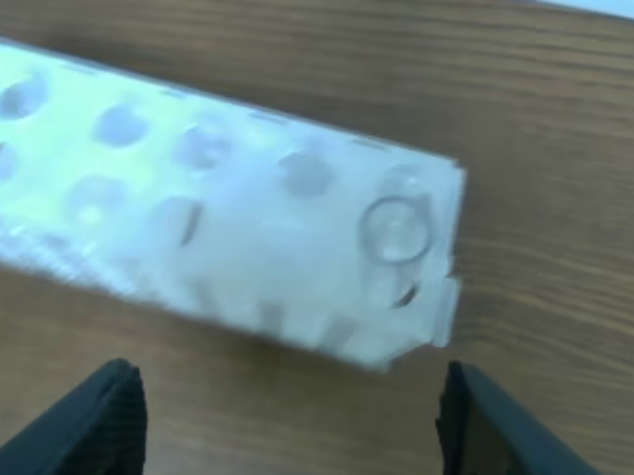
Q: How far is it, along the gripper's heading, from the fingertips to the test tube at (398, 227), in meters? Digits only.
A: 0.084
Q: With respect to the gripper, is the rack at (63, 185) located on the left or on the right?
A: left
Q: fingertips to the rack at (63, 185), forward component along the tool axis only, in meters? Digits only.
A: 0.085
Q: In the left-right direction, how far is the test tube at (398, 227) from the fingers, in meters? Digits only. Count right as positive.
A: 0.025
